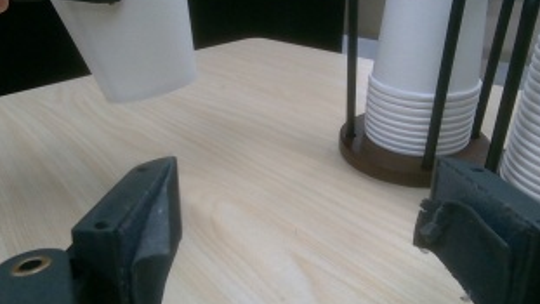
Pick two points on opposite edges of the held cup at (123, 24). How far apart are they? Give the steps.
Physical span: about 5.8 cm
Opposite edges: (69, 32), (187, 15)
Span in pixels = sqrt((187 - 69)^2 + (32 - 15)^2) = 119 px
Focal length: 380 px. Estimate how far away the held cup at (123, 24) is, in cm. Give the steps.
Depth = focal length * physical span / span in pixels = 380 * 5.8 / 119 = 18.5 cm
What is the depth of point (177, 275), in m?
0.193
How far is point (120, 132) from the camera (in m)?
0.343
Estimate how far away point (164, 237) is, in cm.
8.3
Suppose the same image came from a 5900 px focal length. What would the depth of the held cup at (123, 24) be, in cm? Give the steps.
Depth = focal length * physical span / span in pixels = 5900 * 5.8 / 119 = 287.6 cm
